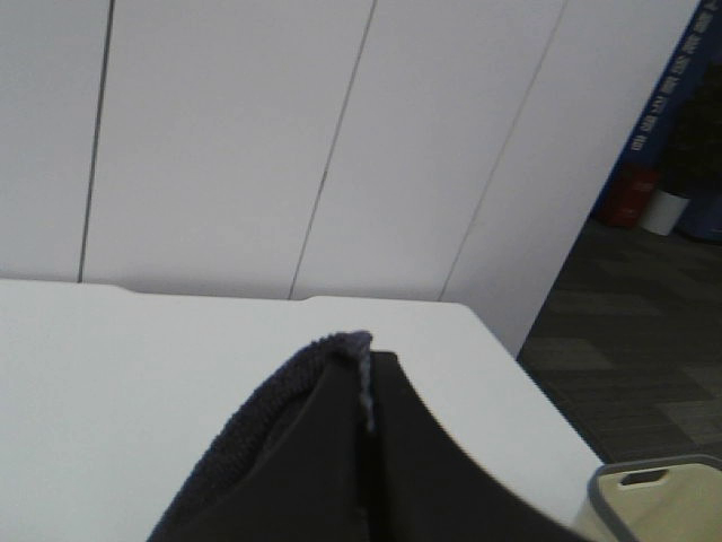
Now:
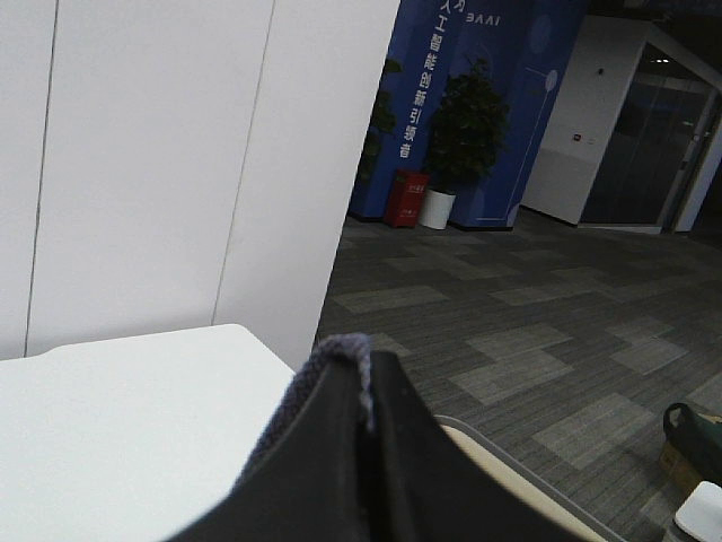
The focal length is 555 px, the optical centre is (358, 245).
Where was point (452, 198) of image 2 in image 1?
[686, 202]
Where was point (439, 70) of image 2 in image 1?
[700, 54]
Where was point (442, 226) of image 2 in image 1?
[666, 232]
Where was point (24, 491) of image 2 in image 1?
hidden
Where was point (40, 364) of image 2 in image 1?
[303, 308]
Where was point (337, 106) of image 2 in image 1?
[608, 98]
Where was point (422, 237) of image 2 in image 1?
[640, 242]
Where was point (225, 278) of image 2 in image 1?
[459, 259]
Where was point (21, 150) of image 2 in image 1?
[320, 120]
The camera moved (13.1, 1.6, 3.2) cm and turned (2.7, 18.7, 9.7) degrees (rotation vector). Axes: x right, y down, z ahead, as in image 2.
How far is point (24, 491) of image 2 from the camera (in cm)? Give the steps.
In image 1: hidden, so can't triangulate
Estimated depth ~ 74.9 cm
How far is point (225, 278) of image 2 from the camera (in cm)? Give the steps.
In image 1: (459, 259)
Lens distortion: small
Without the rotation = (459, 259) rotated by (-2.7, -18.7, -9.7) degrees = (280, 283)
Parallax in x = 280 - 225 = 55 px
Pixels from centre = 280 - 358 = -78 px
Depth = (focal length * move right - pixels from centre * move ahead) / parallax = (555 * 13.1 - (-78) * 3.2) / 55 = (7270.5 - (-249.6)) / 55 = 7520.1 / 55 = 136.7 cm
